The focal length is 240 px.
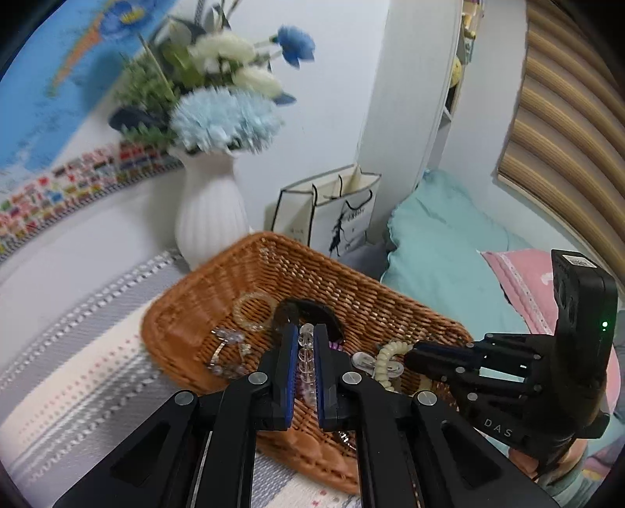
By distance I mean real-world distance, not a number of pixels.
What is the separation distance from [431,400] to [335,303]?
0.20 m

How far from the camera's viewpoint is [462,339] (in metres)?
0.21

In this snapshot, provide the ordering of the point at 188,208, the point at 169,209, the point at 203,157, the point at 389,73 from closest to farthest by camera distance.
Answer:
the point at 203,157 → the point at 188,208 → the point at 169,209 → the point at 389,73

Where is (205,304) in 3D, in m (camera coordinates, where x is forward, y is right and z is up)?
(0.225, -0.103, -0.038)

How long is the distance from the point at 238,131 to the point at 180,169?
0.15 meters

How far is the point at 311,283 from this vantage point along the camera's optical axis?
0.892 ft

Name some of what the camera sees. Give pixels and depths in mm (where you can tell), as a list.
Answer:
- white vase (209, 219): 233 mm
- striped cloth (78, 371)
- brown wicker basket (188, 313): 206 mm
- clear bead bracelet (307, 364)
- tie (385, 364)

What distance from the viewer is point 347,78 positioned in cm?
43.8

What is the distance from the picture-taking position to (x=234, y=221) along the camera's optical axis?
25.5 cm

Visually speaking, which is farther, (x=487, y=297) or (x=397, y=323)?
(x=487, y=297)

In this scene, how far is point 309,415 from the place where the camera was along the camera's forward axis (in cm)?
18.0

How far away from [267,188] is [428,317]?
35.7 centimetres

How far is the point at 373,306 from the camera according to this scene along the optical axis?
24.9 cm

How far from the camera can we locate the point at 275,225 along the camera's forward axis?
1.595 ft

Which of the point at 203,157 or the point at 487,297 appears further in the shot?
the point at 487,297

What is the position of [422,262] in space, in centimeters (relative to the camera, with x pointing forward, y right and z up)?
(33.8, 17.4, 0.7)

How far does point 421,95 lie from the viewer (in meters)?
0.49

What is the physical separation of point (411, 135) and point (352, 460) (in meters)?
0.73
